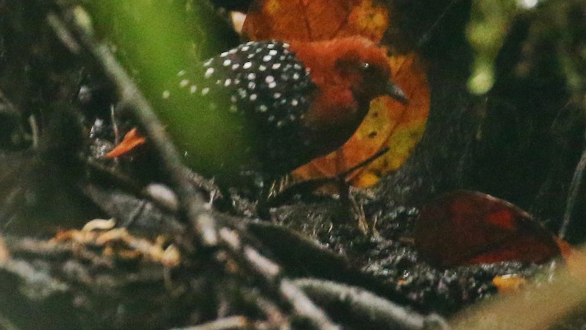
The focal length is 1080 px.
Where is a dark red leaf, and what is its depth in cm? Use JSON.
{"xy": [482, 232], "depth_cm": 60.3}
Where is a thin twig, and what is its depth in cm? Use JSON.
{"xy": [204, 214], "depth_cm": 49.9}
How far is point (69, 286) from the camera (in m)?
0.514
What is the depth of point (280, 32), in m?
0.749
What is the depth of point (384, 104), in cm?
75.3
